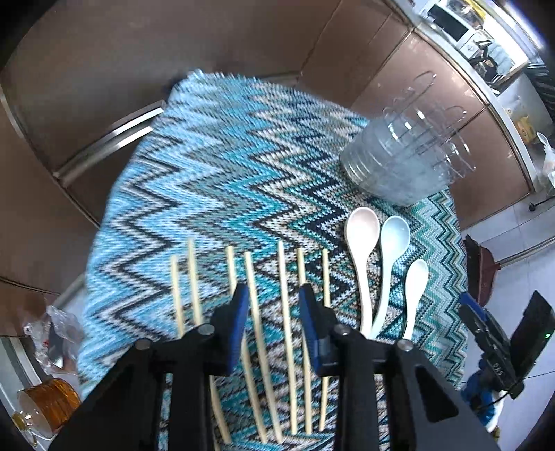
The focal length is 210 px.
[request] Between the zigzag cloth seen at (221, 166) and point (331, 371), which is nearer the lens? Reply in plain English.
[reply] Point (331, 371) and the zigzag cloth seen at (221, 166) differ in depth, and the closer of them is point (331, 371).
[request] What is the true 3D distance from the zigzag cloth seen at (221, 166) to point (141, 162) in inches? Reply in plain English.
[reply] distance from the zigzag cloth seen at (221, 166) to point (141, 162) is roughly 3.5 inches
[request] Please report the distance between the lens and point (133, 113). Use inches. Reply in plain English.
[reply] In camera coordinates, point (133, 113) has a depth of 8.9 inches.
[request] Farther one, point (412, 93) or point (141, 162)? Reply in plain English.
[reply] Between point (412, 93) and point (141, 162), the object deeper in the scene is point (141, 162).
